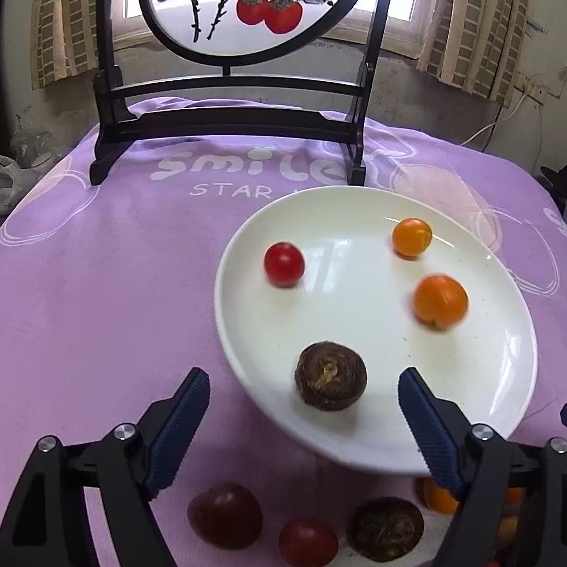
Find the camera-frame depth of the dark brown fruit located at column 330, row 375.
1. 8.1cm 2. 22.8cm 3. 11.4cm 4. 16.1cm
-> 4
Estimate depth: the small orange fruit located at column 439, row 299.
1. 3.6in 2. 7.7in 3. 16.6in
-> 2
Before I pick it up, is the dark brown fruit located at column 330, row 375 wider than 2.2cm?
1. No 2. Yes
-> 2
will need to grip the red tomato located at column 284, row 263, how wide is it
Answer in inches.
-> 1.1in.
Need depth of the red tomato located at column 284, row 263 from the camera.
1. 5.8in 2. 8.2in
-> 2
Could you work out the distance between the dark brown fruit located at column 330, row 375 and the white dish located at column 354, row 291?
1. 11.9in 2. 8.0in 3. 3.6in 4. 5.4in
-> 3
